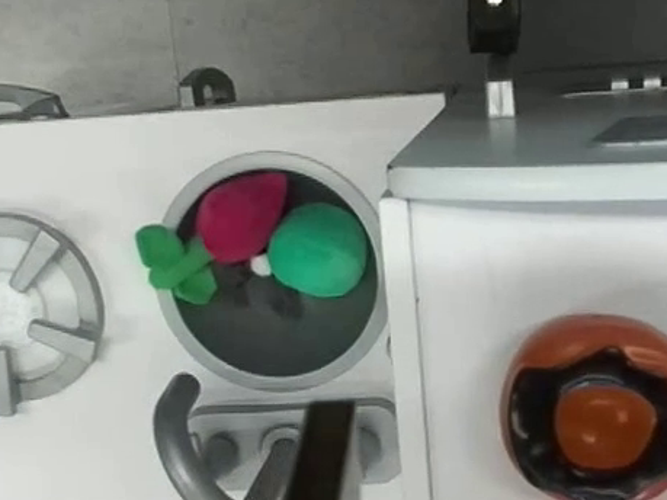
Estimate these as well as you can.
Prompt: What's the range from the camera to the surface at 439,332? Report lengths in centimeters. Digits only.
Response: 32.6

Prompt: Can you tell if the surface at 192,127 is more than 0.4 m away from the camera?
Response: Yes

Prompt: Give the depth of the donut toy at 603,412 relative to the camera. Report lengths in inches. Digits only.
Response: 11.7

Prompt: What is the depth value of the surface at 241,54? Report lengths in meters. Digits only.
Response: 1.167

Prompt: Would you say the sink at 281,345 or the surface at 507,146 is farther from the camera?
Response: sink at 281,345

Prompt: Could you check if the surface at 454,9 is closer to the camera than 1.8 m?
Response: Yes

